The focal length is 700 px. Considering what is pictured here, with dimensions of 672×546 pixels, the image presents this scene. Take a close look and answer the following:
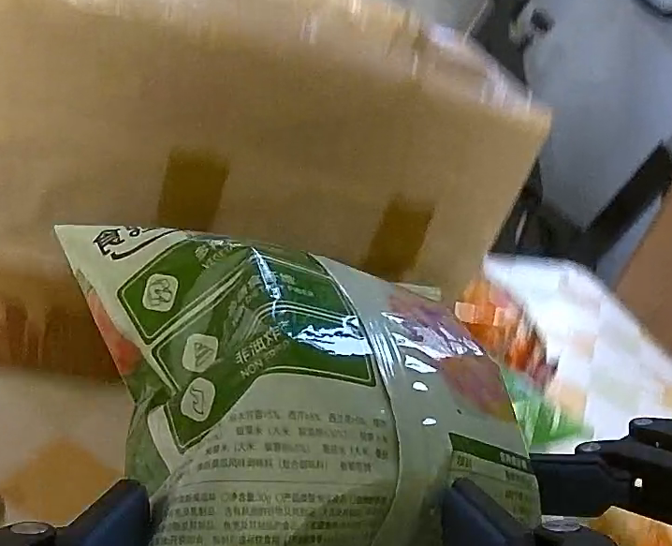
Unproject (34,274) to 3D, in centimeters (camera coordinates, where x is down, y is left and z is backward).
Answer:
(-0.1, 14.5, -31.5)

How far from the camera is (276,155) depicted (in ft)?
1.029

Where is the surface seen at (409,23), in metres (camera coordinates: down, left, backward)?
(-0.179, -0.054, -0.480)

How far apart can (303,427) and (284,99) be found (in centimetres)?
20.2

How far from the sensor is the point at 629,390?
60.0 centimetres

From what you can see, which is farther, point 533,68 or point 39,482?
point 533,68

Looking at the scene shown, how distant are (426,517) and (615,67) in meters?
1.621

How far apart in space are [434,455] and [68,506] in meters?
0.228

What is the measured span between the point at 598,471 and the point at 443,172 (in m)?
0.187

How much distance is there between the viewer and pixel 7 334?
0.331m

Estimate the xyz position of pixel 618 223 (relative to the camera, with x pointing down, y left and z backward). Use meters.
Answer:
(-0.097, -0.517, -1.209)

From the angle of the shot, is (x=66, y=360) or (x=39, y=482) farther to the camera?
(x=66, y=360)

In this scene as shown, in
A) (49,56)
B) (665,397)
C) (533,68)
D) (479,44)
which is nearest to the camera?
(49,56)

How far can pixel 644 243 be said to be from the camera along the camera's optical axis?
2.640 ft

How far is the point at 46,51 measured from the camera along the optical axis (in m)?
0.258

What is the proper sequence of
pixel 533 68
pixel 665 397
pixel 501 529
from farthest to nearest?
pixel 533 68, pixel 665 397, pixel 501 529

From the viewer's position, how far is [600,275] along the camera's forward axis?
1.281 m

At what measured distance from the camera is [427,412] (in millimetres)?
140

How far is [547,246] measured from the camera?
1.363 metres

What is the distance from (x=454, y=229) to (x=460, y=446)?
9.34 inches

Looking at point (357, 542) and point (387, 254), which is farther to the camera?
point (387, 254)

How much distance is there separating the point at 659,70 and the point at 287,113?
1.379m

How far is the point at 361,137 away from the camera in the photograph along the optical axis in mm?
320
